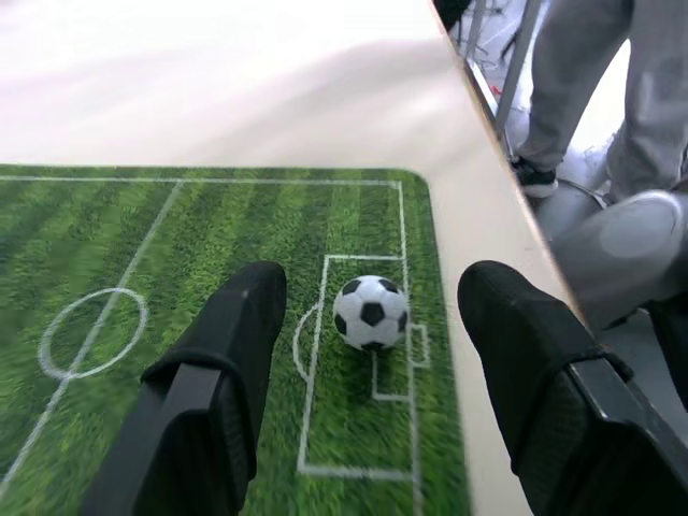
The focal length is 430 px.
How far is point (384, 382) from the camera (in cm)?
12.6
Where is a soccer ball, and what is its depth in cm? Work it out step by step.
Position in the image: (371, 306)
Opposite edges: (333, 312), (407, 312)
Span in the image = 407 − 333 = 74 px
Actual span ≈ 2.2 cm
Distance from the camera = focal length × actual span / span in the image = 430 × 2.2 / 74 = 12.8 cm
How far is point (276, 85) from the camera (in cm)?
29.0
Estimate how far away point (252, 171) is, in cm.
21.3
